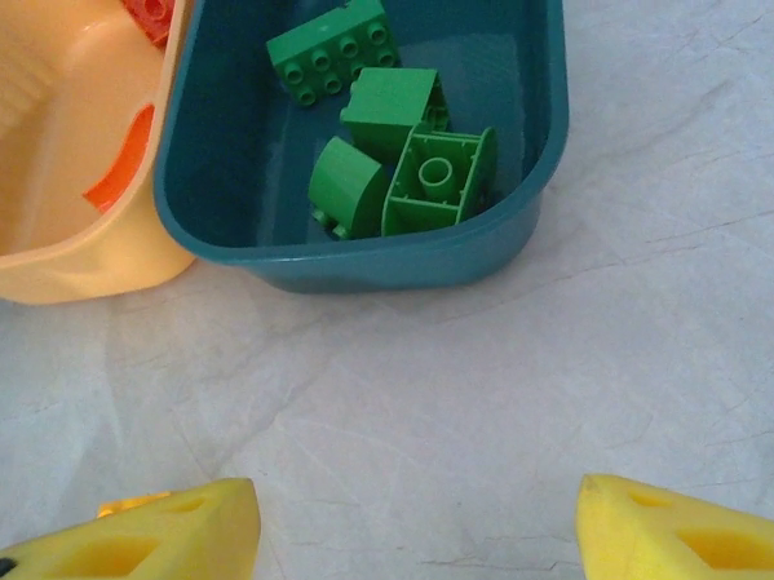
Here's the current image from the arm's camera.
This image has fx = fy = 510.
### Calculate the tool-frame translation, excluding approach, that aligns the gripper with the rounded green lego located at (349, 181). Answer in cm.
left: 2.8 and up: 2.5

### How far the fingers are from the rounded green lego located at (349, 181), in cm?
16.4

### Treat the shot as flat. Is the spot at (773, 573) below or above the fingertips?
below

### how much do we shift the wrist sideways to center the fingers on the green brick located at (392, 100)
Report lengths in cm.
left: 0.9

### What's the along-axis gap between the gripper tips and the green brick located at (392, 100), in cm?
18.2

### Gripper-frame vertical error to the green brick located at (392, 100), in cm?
up: 5.7

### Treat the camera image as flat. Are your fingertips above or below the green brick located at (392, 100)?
below

